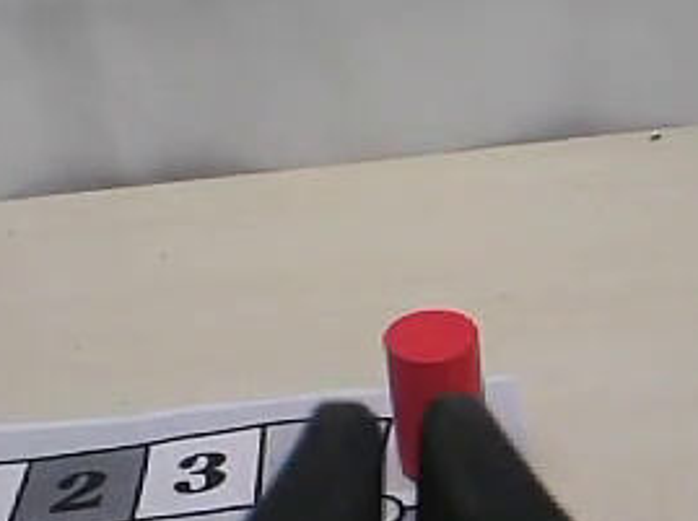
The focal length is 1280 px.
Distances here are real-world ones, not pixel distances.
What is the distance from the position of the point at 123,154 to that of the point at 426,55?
0.181 metres

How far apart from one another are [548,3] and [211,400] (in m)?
0.297

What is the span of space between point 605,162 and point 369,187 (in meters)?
0.128

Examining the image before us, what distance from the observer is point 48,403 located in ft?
1.779

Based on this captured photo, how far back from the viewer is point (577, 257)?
1.955ft

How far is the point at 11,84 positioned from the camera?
0.704m

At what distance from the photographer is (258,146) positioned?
2.370 feet

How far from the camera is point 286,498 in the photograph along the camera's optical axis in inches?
3.78

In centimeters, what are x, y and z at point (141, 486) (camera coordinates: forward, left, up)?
(48.6, 7.8, -8.4)

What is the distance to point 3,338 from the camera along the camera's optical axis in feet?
1.949

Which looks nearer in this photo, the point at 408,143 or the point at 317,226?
the point at 317,226

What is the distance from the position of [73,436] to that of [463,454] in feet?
1.425

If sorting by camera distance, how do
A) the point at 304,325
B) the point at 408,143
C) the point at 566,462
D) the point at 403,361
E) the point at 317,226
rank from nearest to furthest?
the point at 403,361, the point at 566,462, the point at 304,325, the point at 317,226, the point at 408,143

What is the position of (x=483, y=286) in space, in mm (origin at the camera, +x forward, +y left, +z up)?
(582, -61, -12)

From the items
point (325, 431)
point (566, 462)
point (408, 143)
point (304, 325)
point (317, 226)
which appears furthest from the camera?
point (408, 143)

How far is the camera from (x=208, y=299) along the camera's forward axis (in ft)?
1.976

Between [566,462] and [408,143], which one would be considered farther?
[408,143]

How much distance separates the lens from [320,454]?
104mm

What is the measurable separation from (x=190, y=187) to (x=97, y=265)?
0.305ft

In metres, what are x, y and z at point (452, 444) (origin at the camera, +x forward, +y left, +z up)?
(0.106, -0.009, -0.015)

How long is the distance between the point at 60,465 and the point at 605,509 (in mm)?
209

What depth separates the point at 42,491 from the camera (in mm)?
490
